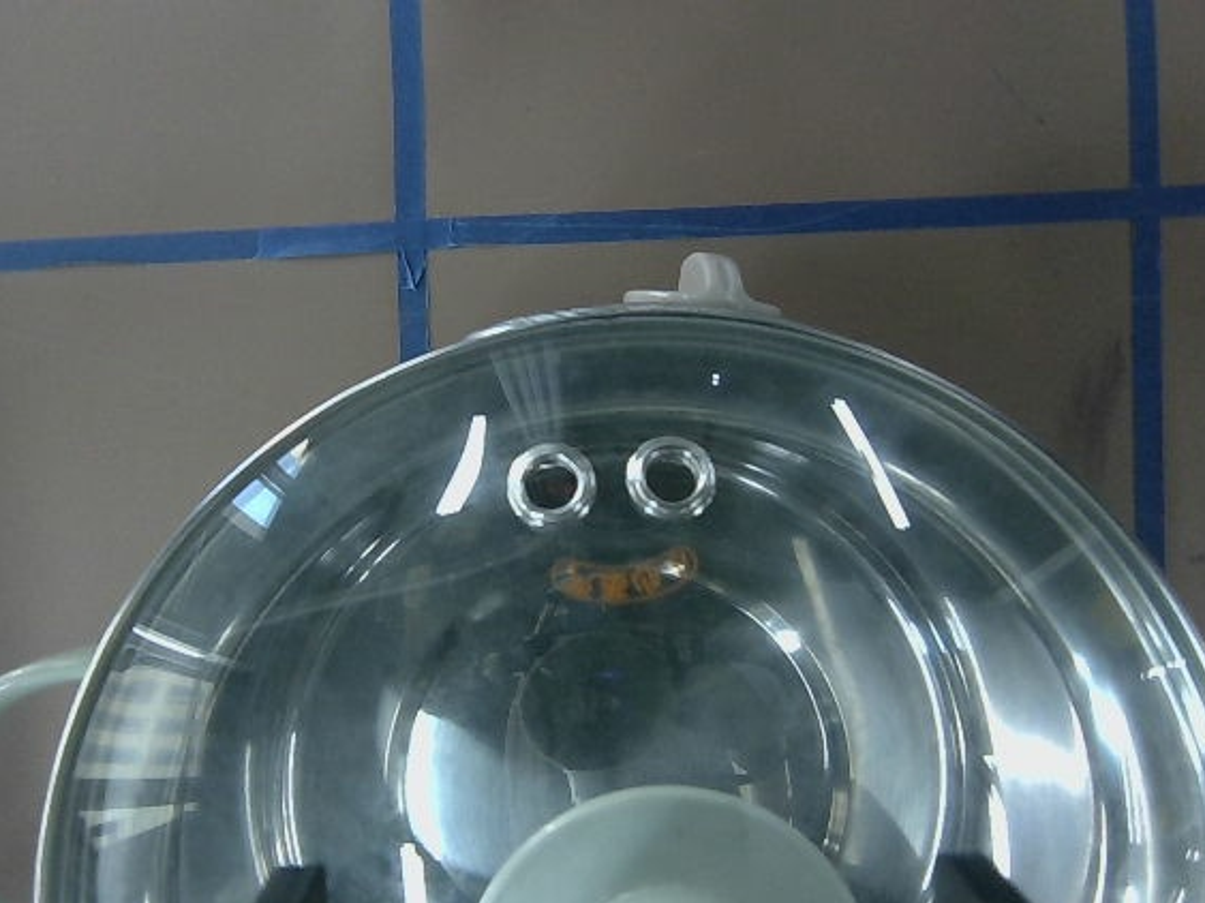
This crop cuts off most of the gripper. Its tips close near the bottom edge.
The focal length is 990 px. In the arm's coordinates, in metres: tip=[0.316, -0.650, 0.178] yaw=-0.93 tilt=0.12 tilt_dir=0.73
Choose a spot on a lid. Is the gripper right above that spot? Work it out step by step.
Lid: at (598, 643)
Going straight down, the gripper lands at: (623, 878)
Error right in the picture ≈ 0.001 m
Error up in the picture ≈ 0.024 m
Picture right, in the arm's axes = (cos(yaw), sin(yaw)) = (cos(-0.93), sin(-0.93)) = (0.598, -0.802)
Picture up, in the arm's axes = (-sin(yaw), cos(yaw)) = (0.802, 0.598)
Move = error right × picture right + error up × picture up = 0.001 × (0.598, -0.802) + 0.024 × (0.802, 0.598) = (0.020, 0.014) m
New position = tip + move = (0.316, -0.650) + (0.020, 0.014) = (0.336, -0.636) m
Length of the move = √(0.020² + 0.014²) = 0.024 m
Lined up (within 0.02 m)? 0.024 ≥ 0.02, so no
